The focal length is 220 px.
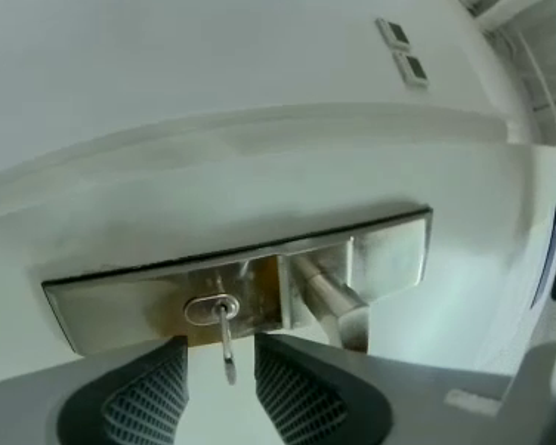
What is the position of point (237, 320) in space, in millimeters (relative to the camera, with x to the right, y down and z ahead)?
(-23, 62, 132)

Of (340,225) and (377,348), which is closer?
(340,225)

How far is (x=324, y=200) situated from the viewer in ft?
0.463

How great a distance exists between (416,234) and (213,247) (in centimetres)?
14.3

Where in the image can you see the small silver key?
[225, 337]

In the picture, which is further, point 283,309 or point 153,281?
point 283,309

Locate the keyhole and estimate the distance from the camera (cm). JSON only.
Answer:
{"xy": [213, 309], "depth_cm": 12.5}

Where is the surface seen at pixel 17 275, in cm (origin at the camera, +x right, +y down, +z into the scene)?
(-17.0, 3.6, 8.1)

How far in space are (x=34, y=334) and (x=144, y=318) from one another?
0.099m

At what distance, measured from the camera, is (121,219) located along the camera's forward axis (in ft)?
0.343

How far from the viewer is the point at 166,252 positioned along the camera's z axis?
0.375 feet

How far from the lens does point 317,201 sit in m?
0.140

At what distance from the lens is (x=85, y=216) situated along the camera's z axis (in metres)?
0.097

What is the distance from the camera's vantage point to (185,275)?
0.117m

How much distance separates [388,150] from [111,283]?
201 millimetres

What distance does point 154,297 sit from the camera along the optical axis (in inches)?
4.47

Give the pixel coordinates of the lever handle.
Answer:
(330,293)

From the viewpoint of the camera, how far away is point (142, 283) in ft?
0.359

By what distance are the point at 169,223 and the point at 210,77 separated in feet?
0.287
